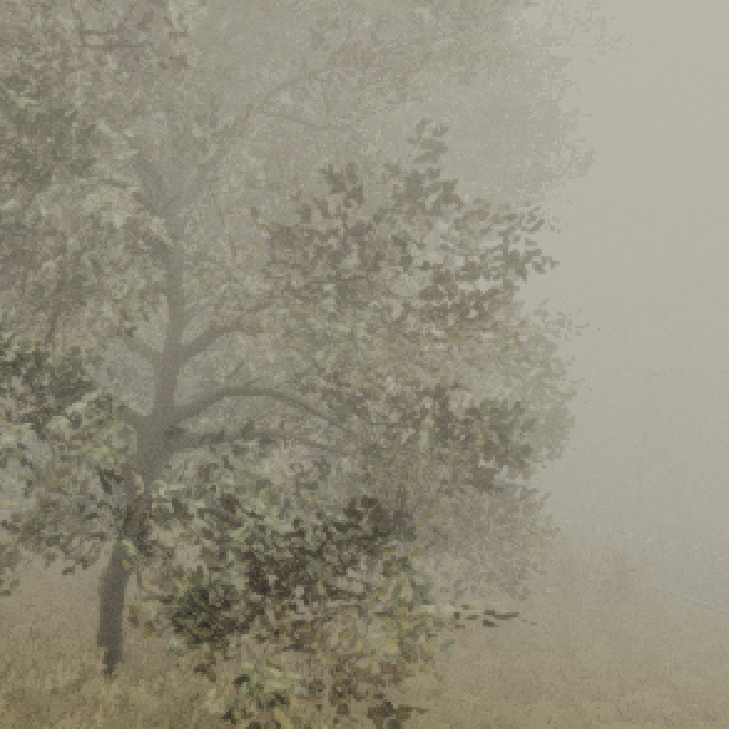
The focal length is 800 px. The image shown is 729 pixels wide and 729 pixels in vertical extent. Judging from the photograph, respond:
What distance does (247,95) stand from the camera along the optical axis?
53.1 feet

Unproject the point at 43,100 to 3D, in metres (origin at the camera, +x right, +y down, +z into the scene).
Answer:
(-3.93, -3.25, 9.53)

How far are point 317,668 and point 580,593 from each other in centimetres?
1655

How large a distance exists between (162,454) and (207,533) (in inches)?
156

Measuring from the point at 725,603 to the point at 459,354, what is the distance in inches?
883

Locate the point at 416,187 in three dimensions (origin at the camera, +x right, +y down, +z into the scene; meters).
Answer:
(0.69, -2.40, 10.59)

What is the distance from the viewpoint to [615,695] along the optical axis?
14489 mm

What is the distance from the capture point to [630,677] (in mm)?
15429

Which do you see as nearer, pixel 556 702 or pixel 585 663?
pixel 556 702

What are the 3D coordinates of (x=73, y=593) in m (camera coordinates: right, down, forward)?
(-6.13, 4.75, 16.92)

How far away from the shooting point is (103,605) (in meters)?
12.9

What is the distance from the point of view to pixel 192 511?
442 inches

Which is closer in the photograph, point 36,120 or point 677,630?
point 36,120

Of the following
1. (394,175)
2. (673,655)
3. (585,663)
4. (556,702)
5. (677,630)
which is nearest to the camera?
(394,175)

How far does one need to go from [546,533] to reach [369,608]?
9546 mm

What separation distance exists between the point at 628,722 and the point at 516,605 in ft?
33.9

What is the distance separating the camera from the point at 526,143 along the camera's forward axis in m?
23.0

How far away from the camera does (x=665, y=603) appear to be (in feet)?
83.0

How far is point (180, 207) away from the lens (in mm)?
13783

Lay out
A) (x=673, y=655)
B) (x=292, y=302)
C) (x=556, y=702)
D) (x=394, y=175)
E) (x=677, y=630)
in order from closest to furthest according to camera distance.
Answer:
(x=292, y=302) → (x=394, y=175) → (x=556, y=702) → (x=673, y=655) → (x=677, y=630)

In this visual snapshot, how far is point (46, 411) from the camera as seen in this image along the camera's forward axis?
9168 millimetres

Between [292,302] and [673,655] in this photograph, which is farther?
[673,655]
